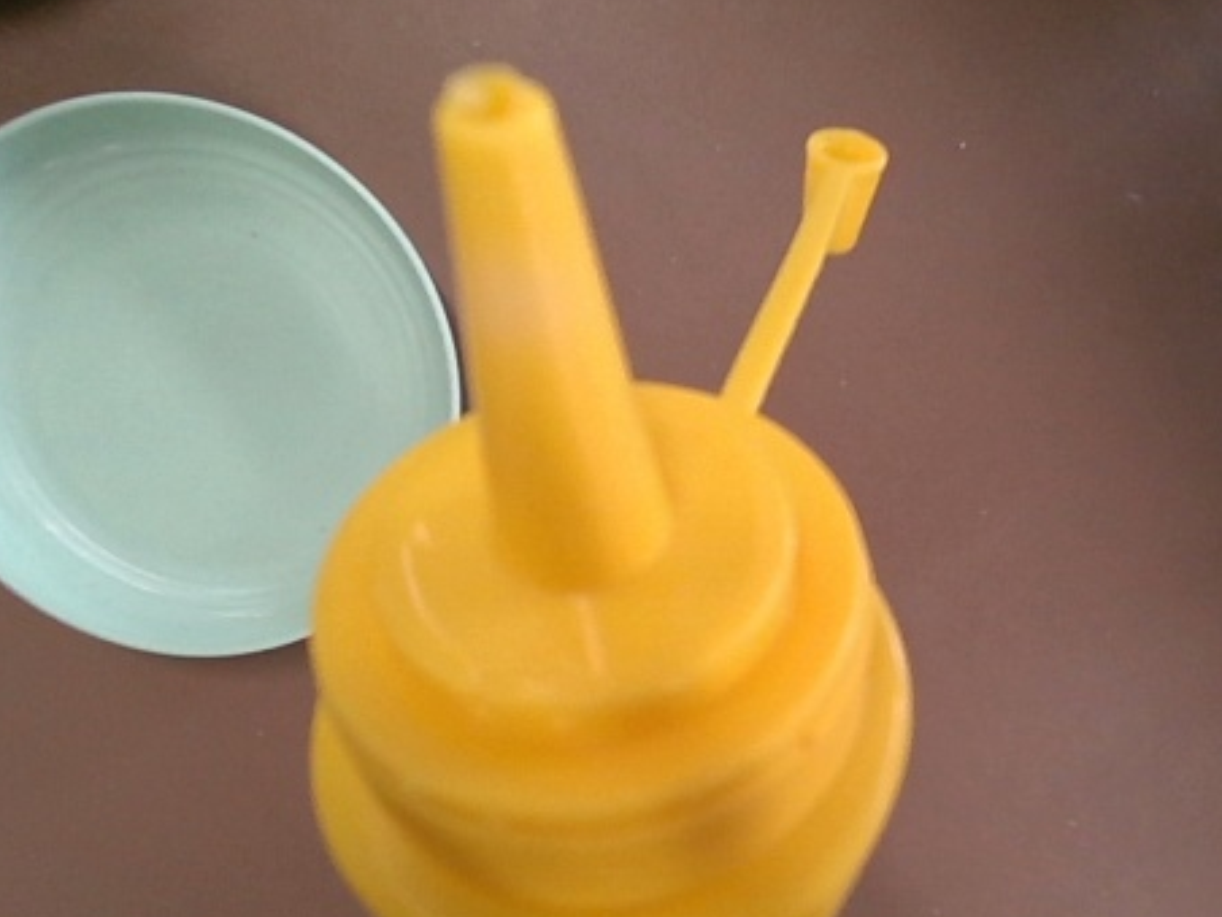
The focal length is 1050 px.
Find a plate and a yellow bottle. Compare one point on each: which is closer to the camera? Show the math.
Plate: at (168, 336), depth ≈ 39.1 cm
Yellow bottle: at (615, 734), depth ≈ 6.1 cm
Comparison: 6.1 < 39.1
Closer to the camera: yellow bottle
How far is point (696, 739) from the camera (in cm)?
6.2
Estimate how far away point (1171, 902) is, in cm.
49.7
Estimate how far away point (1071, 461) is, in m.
0.446
